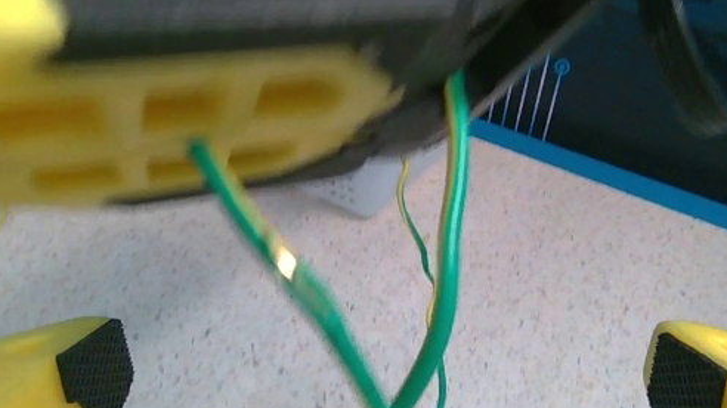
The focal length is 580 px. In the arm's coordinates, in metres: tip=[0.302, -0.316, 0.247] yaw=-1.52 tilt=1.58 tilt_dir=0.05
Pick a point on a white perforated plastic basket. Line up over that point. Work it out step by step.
White perforated plastic basket: pixel (364, 192)
Spot straight below the gripper: (383, 351)
Error right in the picture ≈ -0.002 m
Error up in the picture ≈ 0.356 m
Picture right, in the arm's axes = (cos(yaw), sin(yaw)) = (cos(-1.52), sin(-1.52)) = (0.051, -0.999)
Picture up, in the arm's axes = (-sin(yaw), cos(yaw)) = (0.999, 0.051)
Move = error right × picture right + error up × picture up = -0.002 × (0.051, -0.999) + 0.356 × (0.999, 0.051) = (0.356, 0.020) m
Target = tip + move = (0.302, -0.316) + (0.356, 0.020) = (0.658, -0.296) m
Length of the move = √(0.356² + 0.020²) = 0.357 m
Lined up before moving (within 0.02 m)? 0.357 ≥ 0.02, so no
